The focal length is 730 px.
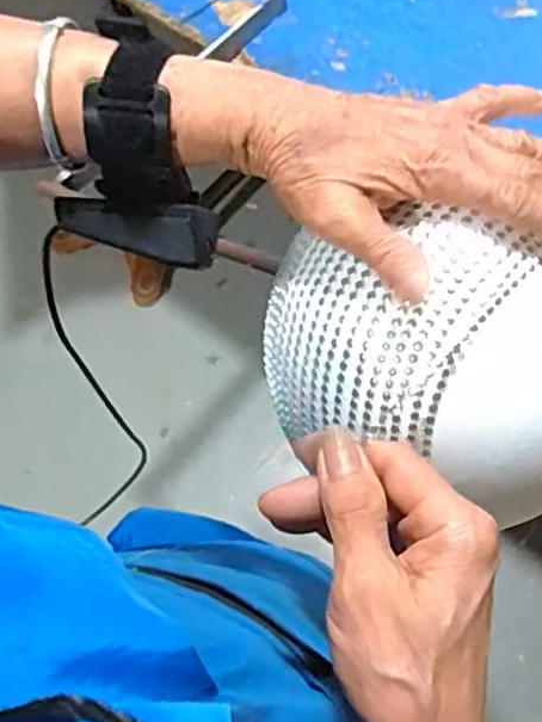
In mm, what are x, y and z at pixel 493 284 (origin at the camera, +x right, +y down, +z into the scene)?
(90, -30, 283)

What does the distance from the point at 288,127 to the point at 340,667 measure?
0.682ft

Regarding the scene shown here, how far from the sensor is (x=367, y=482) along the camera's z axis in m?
0.249

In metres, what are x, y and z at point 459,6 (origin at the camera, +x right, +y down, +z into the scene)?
(0.224, -0.413, 0.843)

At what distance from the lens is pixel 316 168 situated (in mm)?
290

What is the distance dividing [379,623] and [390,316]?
0.409 feet

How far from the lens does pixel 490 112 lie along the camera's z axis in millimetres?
328

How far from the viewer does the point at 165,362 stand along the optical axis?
1508 mm

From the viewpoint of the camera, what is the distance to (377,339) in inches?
11.60

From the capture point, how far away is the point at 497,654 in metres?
1.178

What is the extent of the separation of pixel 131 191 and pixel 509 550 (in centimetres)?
109.9

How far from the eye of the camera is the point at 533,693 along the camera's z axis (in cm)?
114.5

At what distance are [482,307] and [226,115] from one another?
0.132 metres

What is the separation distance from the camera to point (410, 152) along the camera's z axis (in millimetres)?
285

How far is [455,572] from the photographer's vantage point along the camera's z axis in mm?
224

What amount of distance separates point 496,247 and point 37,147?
0.652 ft

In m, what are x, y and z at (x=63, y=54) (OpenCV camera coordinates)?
(-0.082, -0.125, 0.317)

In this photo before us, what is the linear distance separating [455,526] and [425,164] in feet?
0.466
